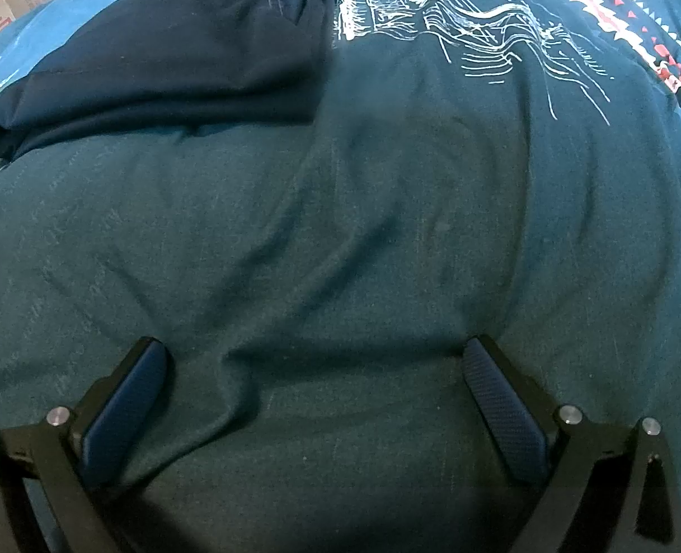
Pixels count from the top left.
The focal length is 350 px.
Measured from the camera, the point at (488, 462) is 8.2 cm away.
Depth-wise, of the point at (435, 529) and the point at (370, 66), the nearer is the point at (435, 529).
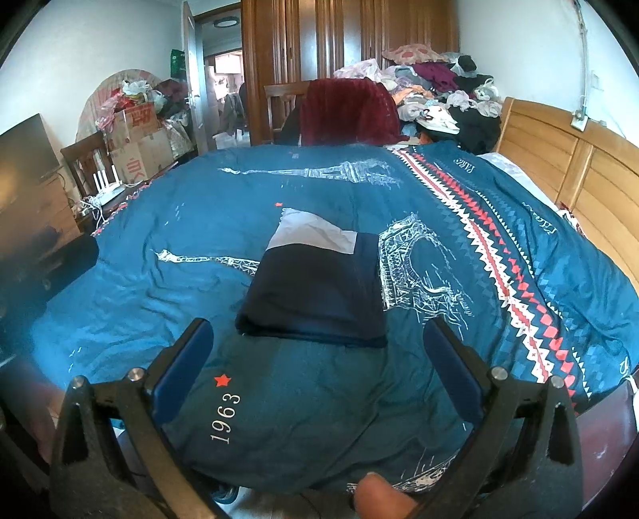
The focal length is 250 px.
Measured from the camera, the point at (234, 343) is 41.1 cm away.
Depth-wise, of the point at (409, 285) and the point at (309, 191), the nearer is the point at (409, 285).
